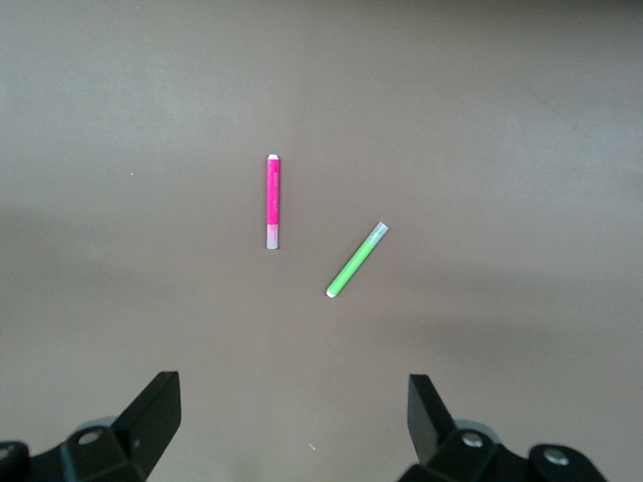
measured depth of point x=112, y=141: 54.6 cm
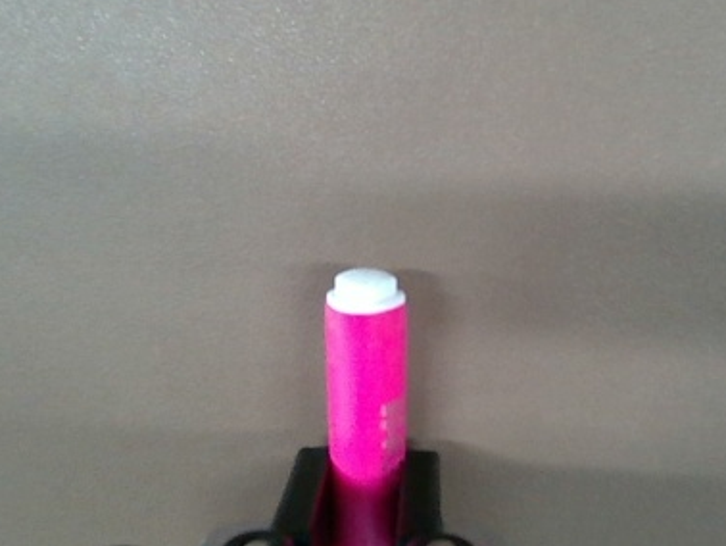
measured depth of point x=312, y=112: 15.4 cm
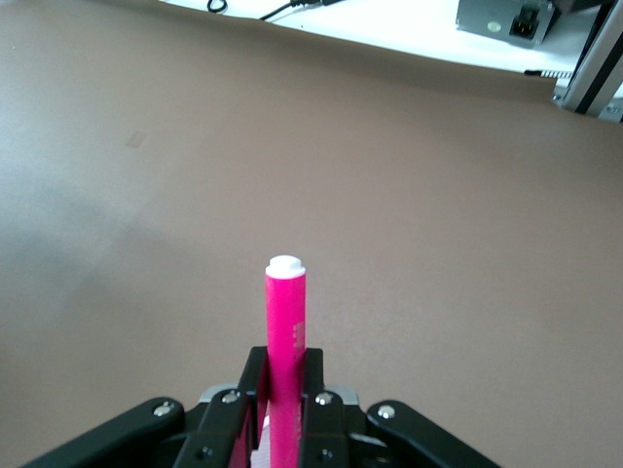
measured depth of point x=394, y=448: 10.1 cm
